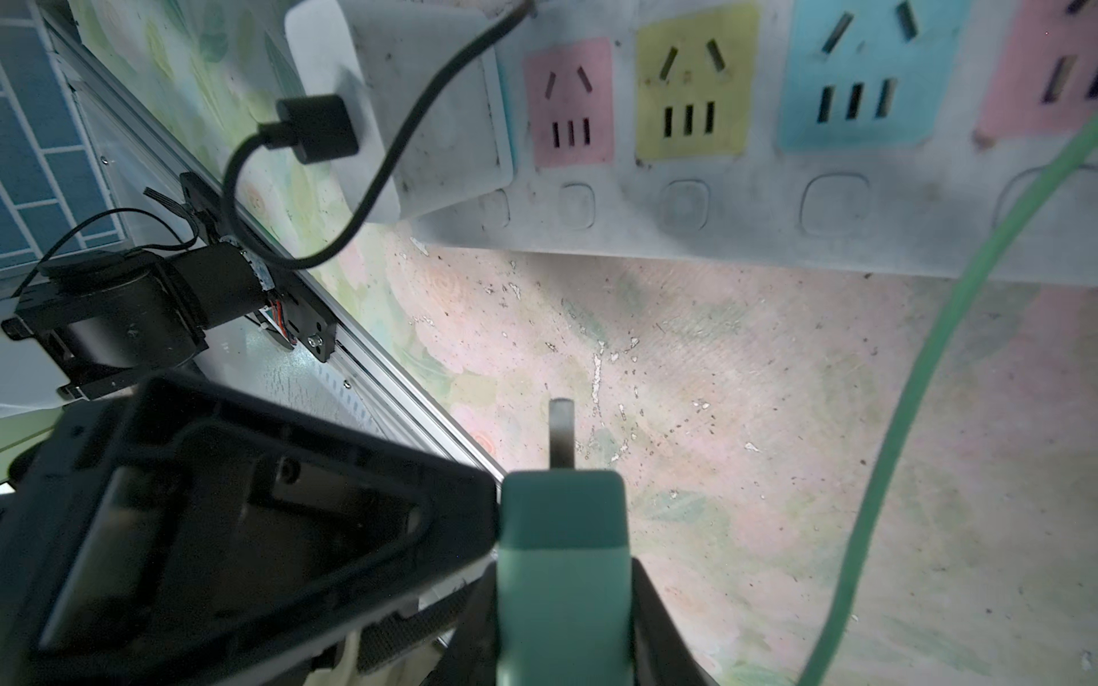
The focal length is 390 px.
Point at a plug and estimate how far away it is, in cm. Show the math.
Pixel: (561, 571)
Edge pixels: (497, 545), (628, 541)
Size in pixels = √((628 − 497)² + (545 − 541)²) = 131 px
True size ≈ 2.5 cm
Depth = focal length × true size ÷ size in pixels = 390 × 2.5 ÷ 131 = 7.4 cm
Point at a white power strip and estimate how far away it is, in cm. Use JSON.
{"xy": [773, 219], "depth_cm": 12.0}
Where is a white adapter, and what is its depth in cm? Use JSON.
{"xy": [460, 140], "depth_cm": 13.2}
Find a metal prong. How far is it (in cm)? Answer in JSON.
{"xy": [561, 434], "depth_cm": 9.3}
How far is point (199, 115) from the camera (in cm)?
31.6
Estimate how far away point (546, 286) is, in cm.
21.5
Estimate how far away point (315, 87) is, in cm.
11.4
